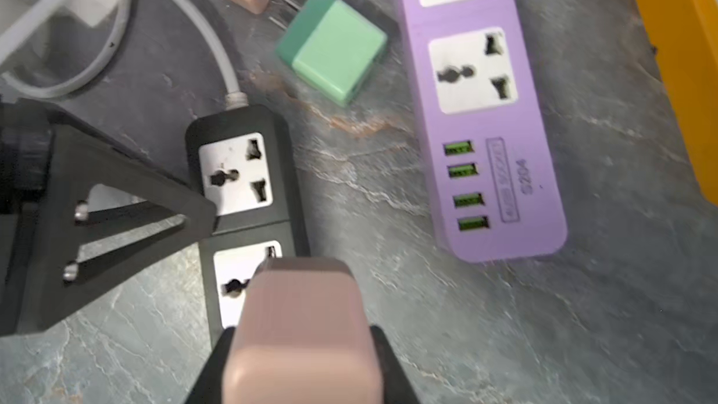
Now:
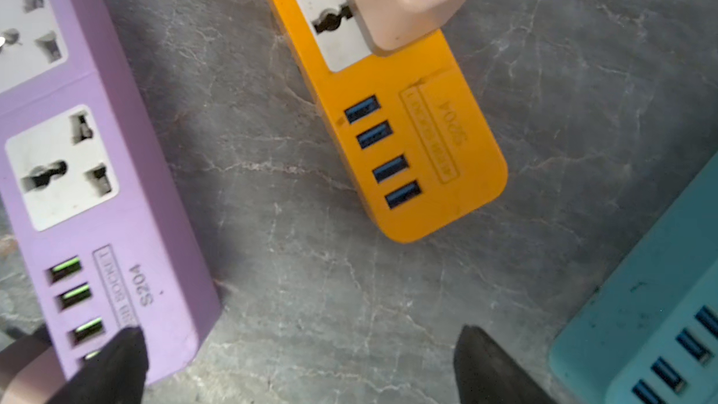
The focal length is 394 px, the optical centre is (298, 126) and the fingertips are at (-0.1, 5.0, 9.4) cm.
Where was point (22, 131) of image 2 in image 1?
[444, 37]
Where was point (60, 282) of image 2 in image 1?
[451, 156]
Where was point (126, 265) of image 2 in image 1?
[513, 158]
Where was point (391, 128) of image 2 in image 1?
out of view
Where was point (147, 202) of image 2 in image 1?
[540, 114]
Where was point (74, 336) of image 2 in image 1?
[454, 201]
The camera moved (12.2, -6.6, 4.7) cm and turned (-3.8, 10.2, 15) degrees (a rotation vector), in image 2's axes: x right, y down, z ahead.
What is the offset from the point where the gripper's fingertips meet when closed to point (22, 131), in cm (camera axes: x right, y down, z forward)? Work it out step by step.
Match in image 1: (444, 37)
Lens distortion: small
Without the rotation = (444, 37) rotated by (3.8, -10.2, -15) degrees = (341, -11)
Parallax in x = 341 - 22 = 319 px
Pixels from centre = 341 - 298 = 43 px
Depth = (focal length × move right - pixels from centre × move ahead) / parallax = (394 × 12.2 - 43 × 4.7) / 319 = (4806.8 - 202.1) / 319 = 4604.7 / 319 = 14.4 cm
Right of the camera = (x - centre x) × depth / focal length = (22 - 298) × 14.4 / 394 = -10.1 cm
Down from the camera = (y - centre y) × depth / focal length = (131 - 126) × 14.4 / 394 = 0.2 cm
From the fingertips = (right, down, depth) - fingertips = (-10.1, 0.2, 14.4) - (-0.1, 5.0, 9.4) = (-10.0, -4.8, 5.0) cm
Would the fingertips close on that exact spot? no
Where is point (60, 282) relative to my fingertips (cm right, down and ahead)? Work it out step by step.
Match in image 1: (451, 156)
Lens distortion: small
Without the rotation = (451, 156) rotated by (3.8, -10.2, -15) degrees = (375, 99)
Parallax in x = 375 - 60 = 315 px
Pixels from centre = 375 - 298 = 77 px
Depth = (focal length × move right - pixels from centre × move ahead) / parallax = (394 × 12.2 - 77 × 4.7) / 315 = (4806.8 - 361.9) / 315 = 4444.9 / 315 = 14.1 cm
Right of the camera ≈ -8.6 cm
Down from the camera ≈ 5.2 cm
From the fingertips = (right, down, depth) - fingertips = (-8.6, 5.2, 14.1) - (-0.1, 5.0, 9.4) = (-8.5, 0.2, 4.7) cm
Would the fingertips close on that exact spot? no
